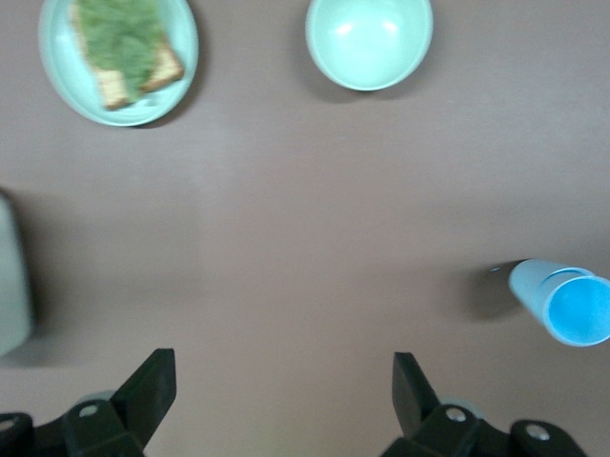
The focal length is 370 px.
range the point at 536,228 to the point at 488,69 (centimetres) = 22
spatial distance the point at 340,39 to the point at 411,361 (centimetres) = 42
the point at 494,367 camera depth (centimetres) = 53
dist the point at 290,385 to the point at 181,50 (centimetres) = 49
the point at 290,385 distance from lens (centimetres) = 56
